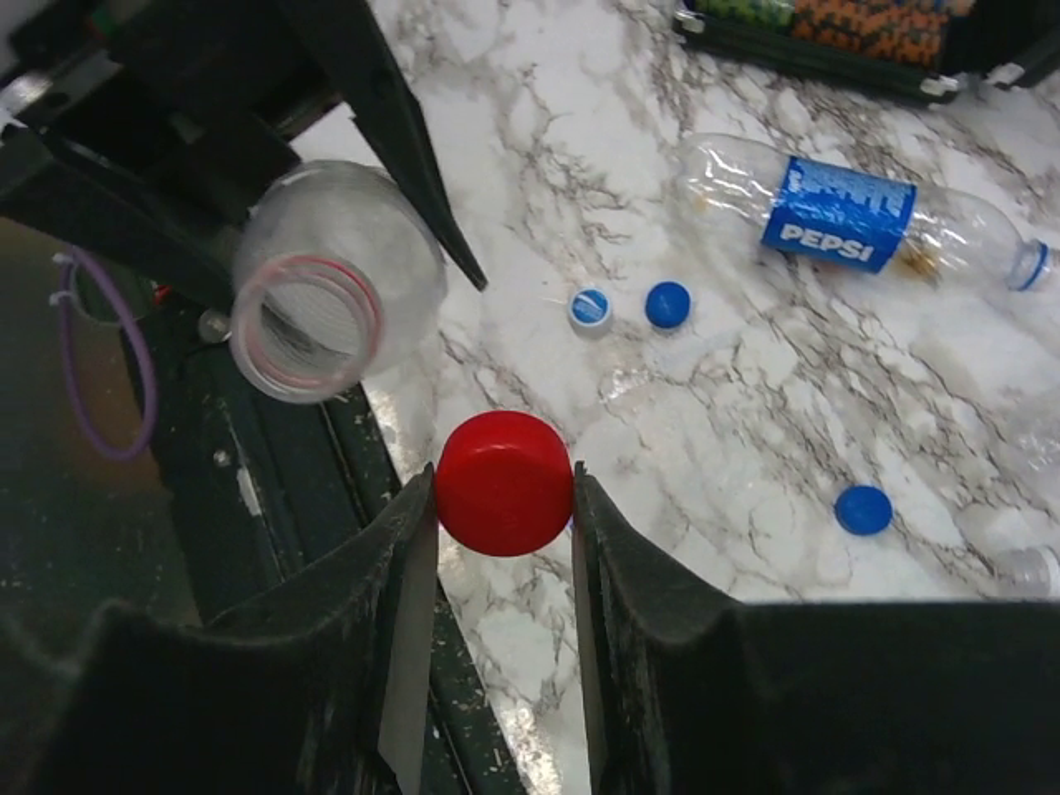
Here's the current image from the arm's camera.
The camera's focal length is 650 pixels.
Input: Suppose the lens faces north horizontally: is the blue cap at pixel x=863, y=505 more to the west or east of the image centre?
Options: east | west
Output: east
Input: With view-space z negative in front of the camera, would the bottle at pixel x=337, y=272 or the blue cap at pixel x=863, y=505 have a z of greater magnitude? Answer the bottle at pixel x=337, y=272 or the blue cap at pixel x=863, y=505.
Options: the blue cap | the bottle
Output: the blue cap
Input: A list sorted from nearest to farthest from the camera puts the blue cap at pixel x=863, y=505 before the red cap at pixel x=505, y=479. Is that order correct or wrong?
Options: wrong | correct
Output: wrong
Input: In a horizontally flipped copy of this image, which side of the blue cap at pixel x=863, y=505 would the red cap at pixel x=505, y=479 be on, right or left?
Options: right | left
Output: right
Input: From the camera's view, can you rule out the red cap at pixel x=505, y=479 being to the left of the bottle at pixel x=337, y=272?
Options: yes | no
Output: yes
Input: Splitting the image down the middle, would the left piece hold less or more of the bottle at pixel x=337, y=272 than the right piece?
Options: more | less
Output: more
